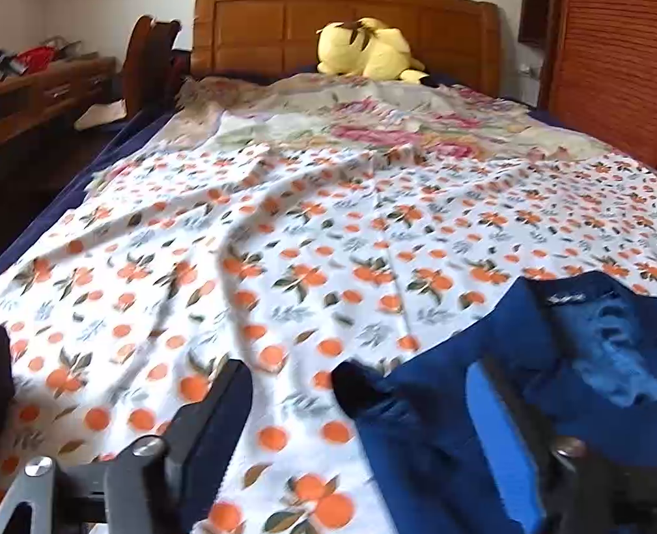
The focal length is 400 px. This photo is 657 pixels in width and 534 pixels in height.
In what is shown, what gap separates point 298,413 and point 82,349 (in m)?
0.203

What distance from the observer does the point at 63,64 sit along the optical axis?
1.209 m

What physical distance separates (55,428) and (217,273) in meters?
0.212

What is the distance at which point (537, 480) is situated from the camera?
63mm

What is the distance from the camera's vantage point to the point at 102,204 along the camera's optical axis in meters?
0.549

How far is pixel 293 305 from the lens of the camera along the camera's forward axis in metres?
0.365

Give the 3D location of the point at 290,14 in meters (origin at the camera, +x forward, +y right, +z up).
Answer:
(1.505, -0.186, 1.101)

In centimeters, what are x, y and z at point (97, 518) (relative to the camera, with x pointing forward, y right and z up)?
(6.2, -5.0, -5.2)

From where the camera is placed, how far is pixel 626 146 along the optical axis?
1.051 meters

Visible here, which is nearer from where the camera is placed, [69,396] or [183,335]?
[69,396]

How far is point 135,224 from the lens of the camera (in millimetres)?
488

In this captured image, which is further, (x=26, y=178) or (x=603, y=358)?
(x=26, y=178)

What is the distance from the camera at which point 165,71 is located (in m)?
1.216

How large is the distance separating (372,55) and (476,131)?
24.51 inches

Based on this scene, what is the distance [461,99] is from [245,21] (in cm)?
98.2

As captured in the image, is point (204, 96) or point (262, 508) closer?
point (262, 508)

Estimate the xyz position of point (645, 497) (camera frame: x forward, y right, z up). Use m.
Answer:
(0.052, 0.063, -0.047)

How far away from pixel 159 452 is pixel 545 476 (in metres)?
0.078

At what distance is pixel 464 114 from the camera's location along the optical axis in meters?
1.272

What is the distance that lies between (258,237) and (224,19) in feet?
4.946

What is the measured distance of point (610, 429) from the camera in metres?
0.219

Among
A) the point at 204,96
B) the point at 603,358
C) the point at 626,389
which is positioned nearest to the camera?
the point at 626,389

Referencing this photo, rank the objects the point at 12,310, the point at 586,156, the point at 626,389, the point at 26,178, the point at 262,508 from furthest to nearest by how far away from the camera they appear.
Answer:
the point at 26,178 > the point at 586,156 > the point at 12,310 > the point at 626,389 > the point at 262,508
